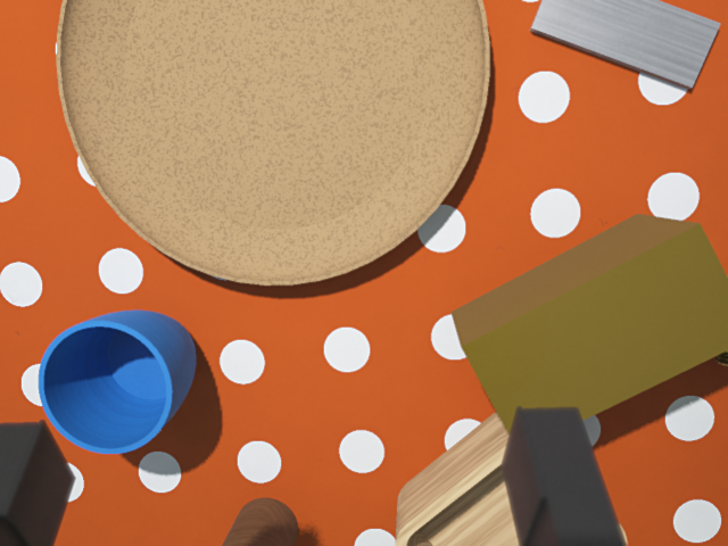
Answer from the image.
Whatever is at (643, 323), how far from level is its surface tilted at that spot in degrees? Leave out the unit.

0

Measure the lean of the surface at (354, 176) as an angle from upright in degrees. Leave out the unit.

90

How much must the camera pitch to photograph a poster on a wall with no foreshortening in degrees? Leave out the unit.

81

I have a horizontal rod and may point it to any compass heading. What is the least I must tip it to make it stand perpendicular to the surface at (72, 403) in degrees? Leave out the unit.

3

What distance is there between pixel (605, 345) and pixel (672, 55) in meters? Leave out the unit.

0.109

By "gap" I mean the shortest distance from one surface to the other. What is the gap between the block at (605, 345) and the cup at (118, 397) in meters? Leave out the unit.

0.097

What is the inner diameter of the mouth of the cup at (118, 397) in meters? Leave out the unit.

0.043

